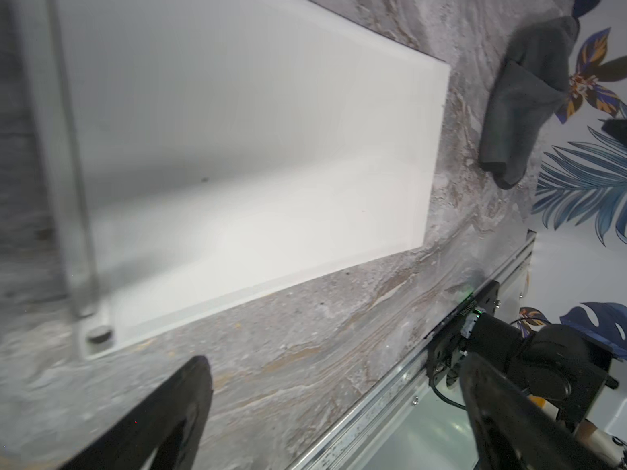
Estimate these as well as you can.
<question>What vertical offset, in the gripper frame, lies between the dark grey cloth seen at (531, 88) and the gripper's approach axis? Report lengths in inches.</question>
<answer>3.0 inches up</answer>
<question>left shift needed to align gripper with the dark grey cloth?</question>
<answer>No</answer>
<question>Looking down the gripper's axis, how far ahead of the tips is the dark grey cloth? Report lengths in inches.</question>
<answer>10.3 inches</answer>
